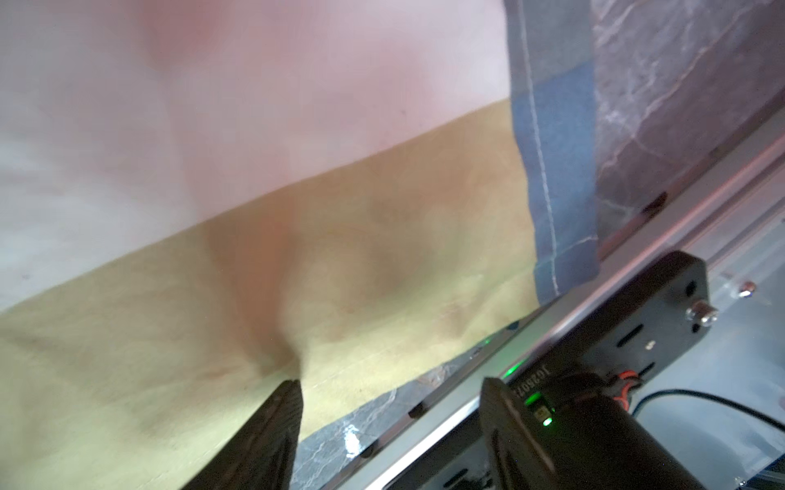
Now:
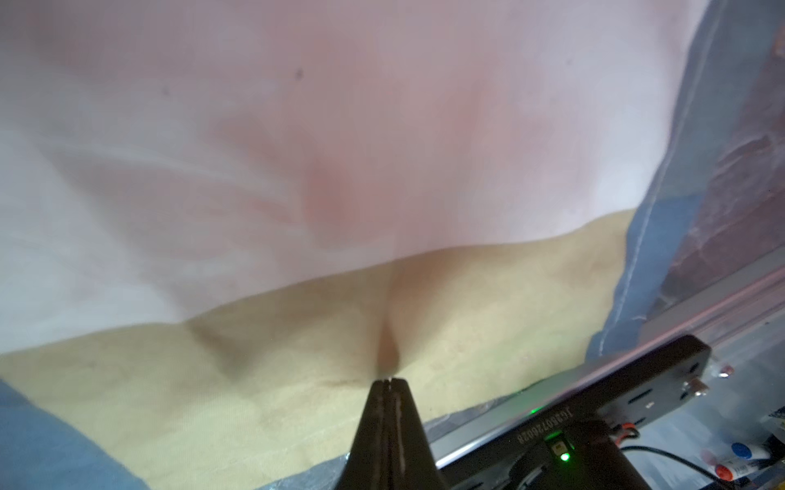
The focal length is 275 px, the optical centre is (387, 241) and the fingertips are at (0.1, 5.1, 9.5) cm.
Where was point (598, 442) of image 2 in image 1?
[582, 399]
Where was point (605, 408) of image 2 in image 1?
[589, 356]
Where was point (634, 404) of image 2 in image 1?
[627, 346]
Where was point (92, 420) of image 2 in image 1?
out of view
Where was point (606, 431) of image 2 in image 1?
[596, 384]
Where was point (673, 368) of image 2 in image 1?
[659, 294]
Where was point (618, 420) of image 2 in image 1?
[615, 369]
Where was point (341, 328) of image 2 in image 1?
[192, 307]
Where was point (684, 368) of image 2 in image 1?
[677, 291]
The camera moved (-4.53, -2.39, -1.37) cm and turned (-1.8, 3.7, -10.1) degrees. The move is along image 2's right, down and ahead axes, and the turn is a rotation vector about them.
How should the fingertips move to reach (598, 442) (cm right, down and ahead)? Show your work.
In image 1: (582, 399)
Lens distortion: small
Without the rotation = (582, 399) rotated by (1.8, -3.7, 10.1) degrees = (526, 410)
Shift in x = 526 - 598 = -72 px
Pixels from centre = 526 - 387 = 139 px
Depth = (focal length · move right - pixels from centre · move ahead) / shift = (275 · (-4.53) - 139 · (-1.37)) / (-72) = (-1245.75 - (-190.43)) / (-72) = -1055.32 / (-72) = 14.7 cm
Right of the camera ≈ 11.3 cm
Down from the camera ≈ 10.0 cm
Offset = (right, down, depth) - fingertips = (11.3, 10.0, 14.7) - (0.1, 5.1, 9.5) = (11.2, 4.9, 5.2) cm
Between the fingers? no
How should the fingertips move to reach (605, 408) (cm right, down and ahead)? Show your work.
In image 1: (589, 356)
Lens distortion: small
Without the rotation = (589, 356) rotated by (1.8, -3.7, 10.1) degrees = (540, 372)
Shift in x = 540 - 605 = -65 px
Pixels from centre = 540 - 387 = 153 px
Depth = (focal length · move right - pixels from centre · move ahead) / shift = (275 · (-4.53) - 153 · (-1.37)) / (-65) = (-1245.75 - (-209.61)) / (-65) = -1036.14 / (-65) = 15.9 cm
Right of the camera ≈ 12.6 cm
Down from the camera ≈ 9.0 cm
Offset = (right, down, depth) - fingertips = (12.6, 9.0, 15.9) - (0.1, 5.1, 9.5) = (12.5, 3.9, 6.4) cm
Between the fingers? no
